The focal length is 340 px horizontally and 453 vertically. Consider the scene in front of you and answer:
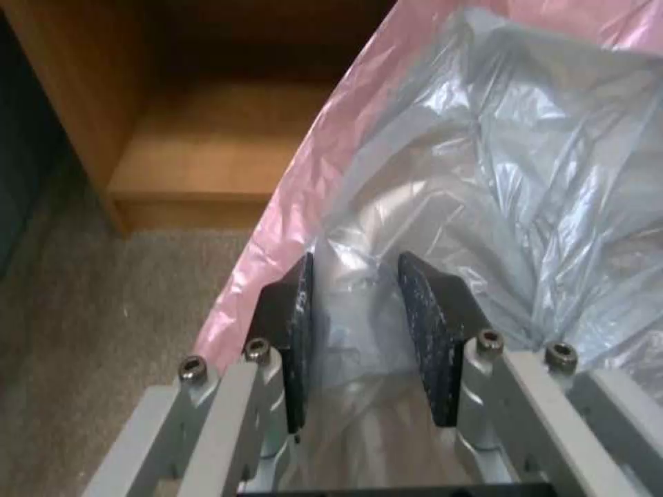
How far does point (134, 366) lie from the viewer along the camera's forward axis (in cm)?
38.8

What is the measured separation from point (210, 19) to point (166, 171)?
258mm

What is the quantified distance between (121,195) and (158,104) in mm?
137

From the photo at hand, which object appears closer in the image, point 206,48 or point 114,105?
point 114,105

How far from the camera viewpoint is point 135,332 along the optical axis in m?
0.41

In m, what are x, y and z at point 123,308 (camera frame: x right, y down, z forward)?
(-0.257, 0.052, 0.417)

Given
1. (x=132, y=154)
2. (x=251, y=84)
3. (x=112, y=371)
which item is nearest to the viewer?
(x=112, y=371)

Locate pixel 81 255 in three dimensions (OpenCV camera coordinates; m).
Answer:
(-0.330, 0.003, 0.444)

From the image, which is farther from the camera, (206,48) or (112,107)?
(206,48)

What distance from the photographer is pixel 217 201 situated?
0.46 metres

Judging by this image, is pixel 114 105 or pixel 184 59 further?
pixel 184 59

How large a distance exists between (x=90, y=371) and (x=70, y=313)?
0.230 feet

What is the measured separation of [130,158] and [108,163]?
32 mm

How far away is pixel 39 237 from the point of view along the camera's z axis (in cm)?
45.2

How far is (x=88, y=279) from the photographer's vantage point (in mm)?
430

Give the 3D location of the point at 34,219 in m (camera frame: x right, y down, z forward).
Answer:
(-0.408, -0.034, 0.462)

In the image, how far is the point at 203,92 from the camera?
0.53 m

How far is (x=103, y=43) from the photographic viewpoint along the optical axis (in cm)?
40.1

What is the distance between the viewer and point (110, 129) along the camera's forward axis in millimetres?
426

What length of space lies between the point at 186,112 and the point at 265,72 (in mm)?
142

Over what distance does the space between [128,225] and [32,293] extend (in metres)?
0.12

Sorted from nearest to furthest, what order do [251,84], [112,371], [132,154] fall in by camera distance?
[112,371], [132,154], [251,84]

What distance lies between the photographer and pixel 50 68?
32.6cm
